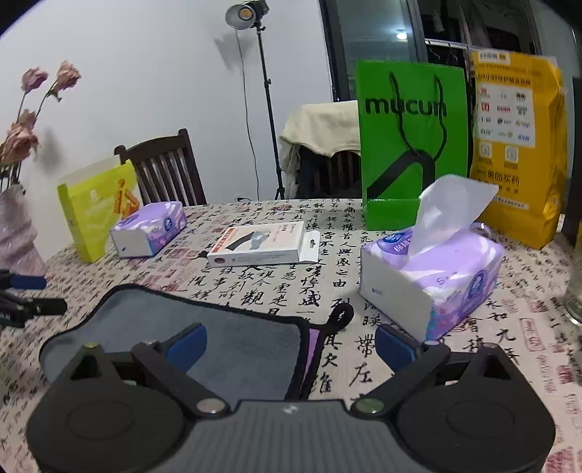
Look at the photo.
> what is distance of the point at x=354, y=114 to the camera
~1.062 meters
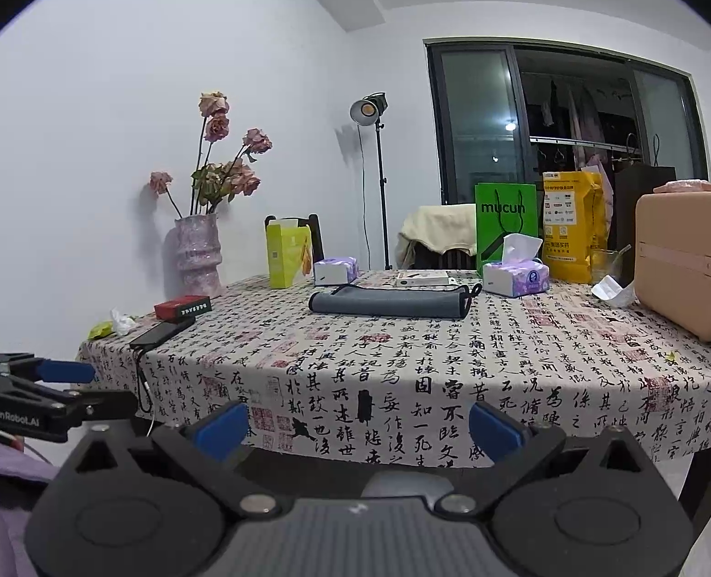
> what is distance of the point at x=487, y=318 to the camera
~0.536 meters
